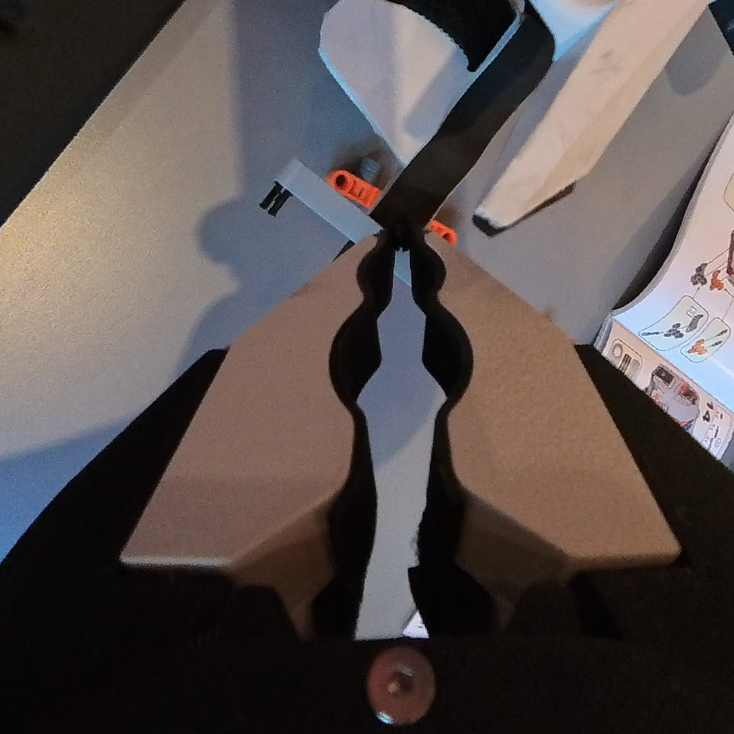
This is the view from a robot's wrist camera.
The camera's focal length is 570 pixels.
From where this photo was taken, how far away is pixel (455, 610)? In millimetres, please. 286 mm
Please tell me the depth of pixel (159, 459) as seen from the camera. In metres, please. 0.081 m
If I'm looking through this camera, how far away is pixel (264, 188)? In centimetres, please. 19.5 cm
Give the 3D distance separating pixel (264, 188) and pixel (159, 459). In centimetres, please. 13.7 cm
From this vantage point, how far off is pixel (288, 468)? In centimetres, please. 7.8 cm
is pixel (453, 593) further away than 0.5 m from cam No
